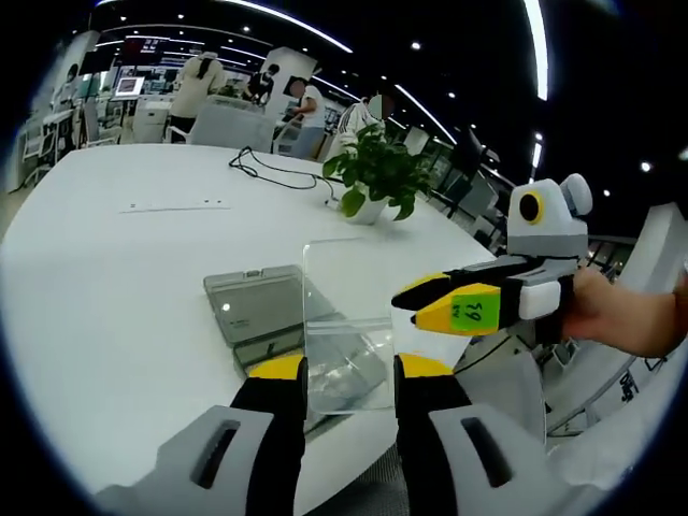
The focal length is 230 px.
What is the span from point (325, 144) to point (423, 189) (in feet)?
14.680

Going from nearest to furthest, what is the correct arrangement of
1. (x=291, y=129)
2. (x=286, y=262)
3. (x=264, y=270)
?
(x=264, y=270)
(x=286, y=262)
(x=291, y=129)

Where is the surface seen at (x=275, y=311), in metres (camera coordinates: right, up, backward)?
(-0.099, -0.073, -0.288)

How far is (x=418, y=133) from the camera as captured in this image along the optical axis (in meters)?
5.122

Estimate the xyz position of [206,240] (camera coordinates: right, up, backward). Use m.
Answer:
(-0.266, 0.031, -0.363)

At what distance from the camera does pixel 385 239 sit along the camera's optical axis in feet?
2.386

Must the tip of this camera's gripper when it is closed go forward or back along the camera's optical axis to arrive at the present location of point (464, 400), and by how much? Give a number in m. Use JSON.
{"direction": "back", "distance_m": 0.056}

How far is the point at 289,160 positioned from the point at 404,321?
3.243ft

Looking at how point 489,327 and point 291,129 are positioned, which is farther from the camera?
point 291,129

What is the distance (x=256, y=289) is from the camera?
0.303 metres

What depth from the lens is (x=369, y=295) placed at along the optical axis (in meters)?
0.140

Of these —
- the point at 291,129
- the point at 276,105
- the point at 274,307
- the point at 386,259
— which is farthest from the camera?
the point at 276,105

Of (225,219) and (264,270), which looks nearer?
(264,270)

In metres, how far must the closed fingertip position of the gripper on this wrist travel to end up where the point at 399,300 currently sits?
0.059

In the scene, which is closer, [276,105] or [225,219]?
[225,219]

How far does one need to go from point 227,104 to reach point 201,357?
1541mm

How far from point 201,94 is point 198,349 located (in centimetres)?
219.1

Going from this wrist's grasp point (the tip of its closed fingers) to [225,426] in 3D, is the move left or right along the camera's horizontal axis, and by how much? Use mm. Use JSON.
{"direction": "left", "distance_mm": 42}

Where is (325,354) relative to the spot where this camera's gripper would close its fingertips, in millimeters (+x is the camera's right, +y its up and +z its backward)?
(-18, 0, -11)

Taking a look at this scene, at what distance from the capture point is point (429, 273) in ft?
2.171

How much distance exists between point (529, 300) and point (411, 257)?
611 mm

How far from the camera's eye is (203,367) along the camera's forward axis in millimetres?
197

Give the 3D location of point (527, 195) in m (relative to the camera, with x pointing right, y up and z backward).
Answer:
(0.144, 0.050, -0.137)

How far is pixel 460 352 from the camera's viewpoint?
41.5 cm

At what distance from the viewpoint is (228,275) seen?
288 mm

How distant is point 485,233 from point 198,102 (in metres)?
5.959

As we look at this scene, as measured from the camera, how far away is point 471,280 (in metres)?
0.156
